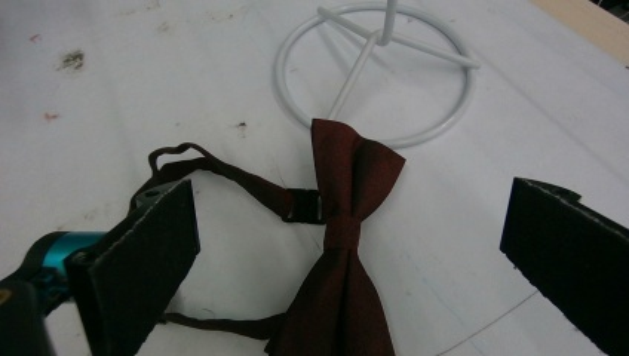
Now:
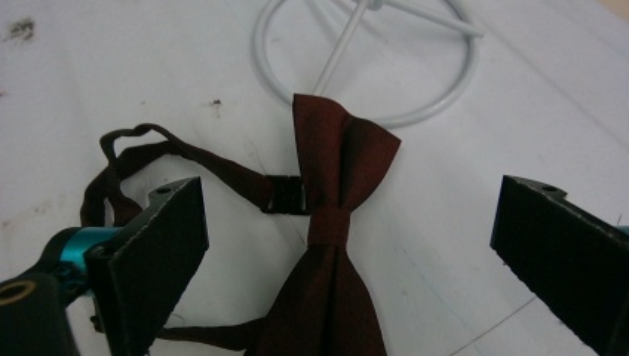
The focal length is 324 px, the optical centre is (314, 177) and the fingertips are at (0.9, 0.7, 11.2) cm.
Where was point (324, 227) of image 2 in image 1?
[338, 233]
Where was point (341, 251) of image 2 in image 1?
[353, 254]
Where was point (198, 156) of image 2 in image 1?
[228, 171]
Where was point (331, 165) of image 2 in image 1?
[344, 180]
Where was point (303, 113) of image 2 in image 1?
[320, 135]
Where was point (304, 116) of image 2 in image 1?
[321, 138]
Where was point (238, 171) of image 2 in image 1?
[262, 184]
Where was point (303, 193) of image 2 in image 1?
[319, 204]
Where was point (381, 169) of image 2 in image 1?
[388, 184]
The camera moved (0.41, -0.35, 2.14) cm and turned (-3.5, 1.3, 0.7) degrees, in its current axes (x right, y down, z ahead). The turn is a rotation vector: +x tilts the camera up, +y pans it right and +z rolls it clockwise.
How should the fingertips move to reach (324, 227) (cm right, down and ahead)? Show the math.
In image 1: (338, 233)
Lens distortion: small
Corrected for the turn = (338, 233) rotated by (3.5, -1.3, -0.7) degrees = (331, 212)
Shift in y = 212 - 227 = -15 px
Pixels from centre = 212 - 177 = 35 px
Depth = (focal length * move down - pixels from centre * move ahead) / shift = (324 * (-0.35) - 35 * 2.14) / (-15) = (-113.4 - 74.9) / (-15) = -188.3 / (-15) = 12.6 cm
Right of the camera = (x - centre x) * depth / focal length = (324 - 314) * 12.6 / 324 = 0.4 cm
Down from the camera = (y - centre y) * depth / focal length = (227 - 177) * 12.6 / 324 = 1.9 cm
Offset = (right, down, depth) - fingertips = (0.4, 1.9, 12.6) - (0.9, 0.7, 11.2) = (-0.5, 1.2, 1.4) cm
Between the fingers? maybe
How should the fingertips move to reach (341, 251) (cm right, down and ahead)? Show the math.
In image 1: (353, 254)
Lens distortion: small
Corrected for the turn = (353, 254) rotated by (3.5, -1.3, -0.7) degrees = (346, 233)
Shift in y = 233 - 251 = -18 px
Pixels from centre = 233 - 177 = 56 px
Depth = (focal length * move down - pixels from centre * move ahead) / shift = (324 * (-0.35) - 56 * 2.14) / (-18) = (-113.4 - 119.84) / (-18) = -233.24 / (-18) = 13.0 cm
Right of the camera = (x - centre x) * depth / focal length = (341 - 314) * 13.0 / 324 = 1.1 cm
Down from the camera = (y - centre y) * depth / focal length = (251 - 177) * 13.0 / 324 = 3.0 cm
Offset = (right, down, depth) - fingertips = (1.1, 3.0, 13.0) - (0.9, 0.7, 11.2) = (0.2, 2.3, 1.8) cm
Between the fingers? no
